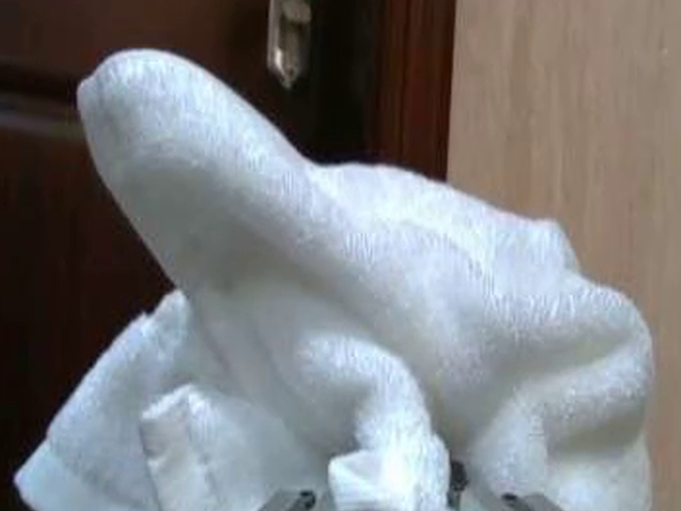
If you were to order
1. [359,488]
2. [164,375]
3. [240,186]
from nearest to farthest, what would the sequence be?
[359,488]
[240,186]
[164,375]

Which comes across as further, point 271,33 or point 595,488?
point 271,33

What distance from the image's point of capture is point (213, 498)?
21.9cm

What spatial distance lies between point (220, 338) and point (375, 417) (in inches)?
2.50

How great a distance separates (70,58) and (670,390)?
647 mm

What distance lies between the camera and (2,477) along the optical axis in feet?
1.832

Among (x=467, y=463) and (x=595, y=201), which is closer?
(x=467, y=463)

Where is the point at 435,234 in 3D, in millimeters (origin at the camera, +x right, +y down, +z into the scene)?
(33, -6, 220)

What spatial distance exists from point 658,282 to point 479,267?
52.8 cm

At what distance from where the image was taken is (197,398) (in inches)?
9.11

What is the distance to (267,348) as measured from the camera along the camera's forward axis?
0.221m

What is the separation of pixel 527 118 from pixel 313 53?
8.57 inches

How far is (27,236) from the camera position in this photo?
0.564 m

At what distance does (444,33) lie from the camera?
56.3 centimetres

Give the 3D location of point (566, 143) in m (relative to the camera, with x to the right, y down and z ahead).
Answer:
(0.226, -0.084, 0.624)

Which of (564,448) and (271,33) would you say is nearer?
(564,448)

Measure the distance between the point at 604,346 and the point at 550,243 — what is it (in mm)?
35

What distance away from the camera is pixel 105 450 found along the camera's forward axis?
10.17 inches

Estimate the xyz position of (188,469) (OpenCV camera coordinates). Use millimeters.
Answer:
(-53, 57, 224)

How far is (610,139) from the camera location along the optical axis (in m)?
0.642

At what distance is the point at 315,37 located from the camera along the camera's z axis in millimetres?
641

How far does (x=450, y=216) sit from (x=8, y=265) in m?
0.460

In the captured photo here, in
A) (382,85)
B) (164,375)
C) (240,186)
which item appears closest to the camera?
(240,186)
